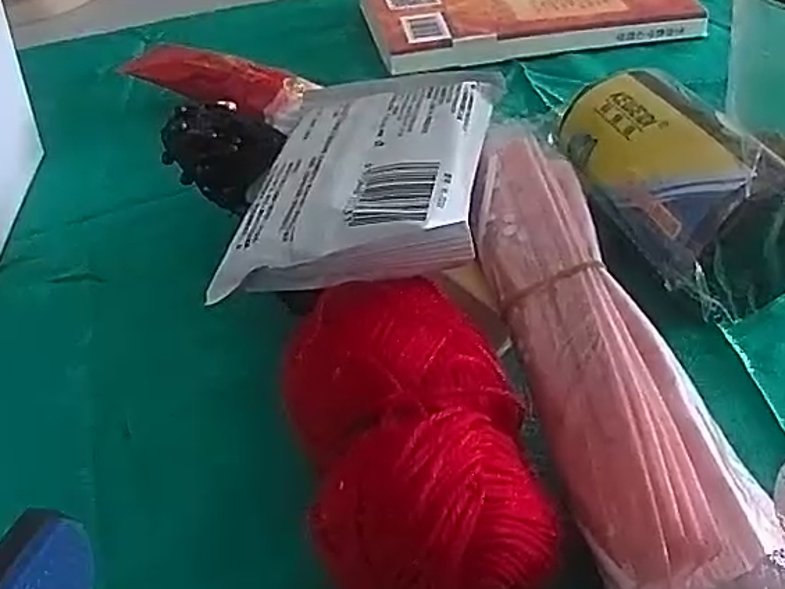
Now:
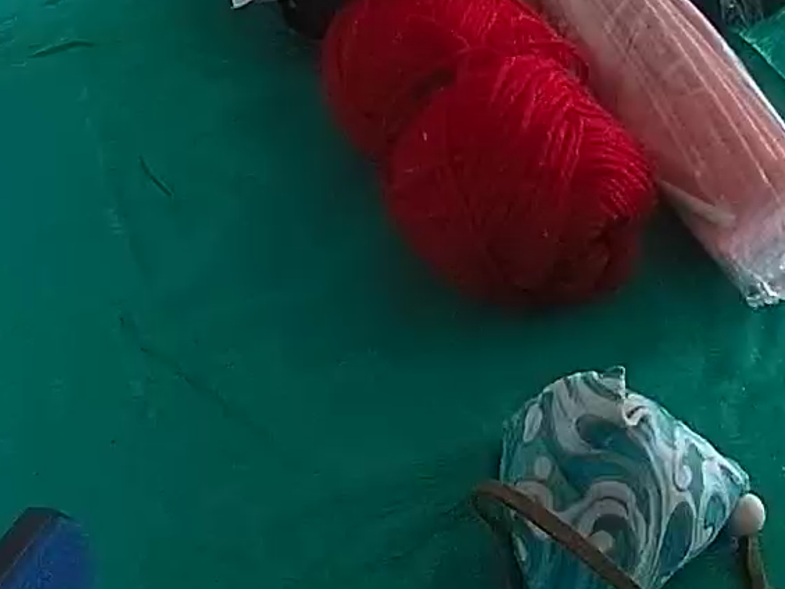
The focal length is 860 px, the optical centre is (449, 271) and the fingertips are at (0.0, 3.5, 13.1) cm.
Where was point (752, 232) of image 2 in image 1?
out of view
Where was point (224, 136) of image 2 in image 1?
[202, 413]
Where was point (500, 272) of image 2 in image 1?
out of view
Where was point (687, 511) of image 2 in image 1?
out of view
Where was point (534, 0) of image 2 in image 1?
[498, 312]
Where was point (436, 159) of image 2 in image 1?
[346, 512]
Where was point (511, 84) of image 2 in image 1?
[421, 448]
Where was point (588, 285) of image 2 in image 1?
out of view
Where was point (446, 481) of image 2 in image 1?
out of view
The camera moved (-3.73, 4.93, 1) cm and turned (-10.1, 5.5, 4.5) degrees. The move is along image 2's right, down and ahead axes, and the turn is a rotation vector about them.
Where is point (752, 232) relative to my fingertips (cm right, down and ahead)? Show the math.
Match in image 1: out of view, so can't triangulate
Estimated depth ~ 19.2 cm
Right of the camera ~ 7.1 cm
Down from the camera ~ -0.9 cm
Offset = (right, down, depth) - fingertips = (7.1, -0.9, 19.2) - (0.0, 3.5, 13.1) = (7.1, -4.4, 6.1) cm
Between the fingers? no
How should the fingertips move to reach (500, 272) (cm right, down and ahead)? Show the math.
Match in image 1: out of view, so can't triangulate
Estimated depth ~ 19.0 cm
Right of the camera = (x - centre x) * depth / focal length = (500 - 449) * 19.0 / 860 = 1.1 cm
Down from the camera = (y - centre y) * depth / focal length = (272 - 271) * 19.0 / 860 = 0.0 cm
Offset = (right, down, depth) - fingertips = (1.1, 0.0, 19.0) - (0.0, 3.5, 13.1) = (1.1, -3.5, 5.9) cm
Between the fingers? no
